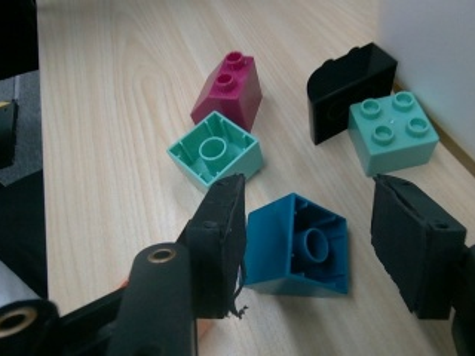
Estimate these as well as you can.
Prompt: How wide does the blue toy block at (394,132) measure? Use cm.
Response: 3.6

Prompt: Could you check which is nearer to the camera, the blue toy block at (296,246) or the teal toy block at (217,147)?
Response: blue toy block

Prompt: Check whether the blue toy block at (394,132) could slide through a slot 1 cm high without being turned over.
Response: Nope

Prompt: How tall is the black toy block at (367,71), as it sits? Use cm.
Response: 3.1

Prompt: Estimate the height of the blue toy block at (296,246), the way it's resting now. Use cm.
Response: 3.0

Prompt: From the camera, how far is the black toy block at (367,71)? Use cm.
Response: 15.1

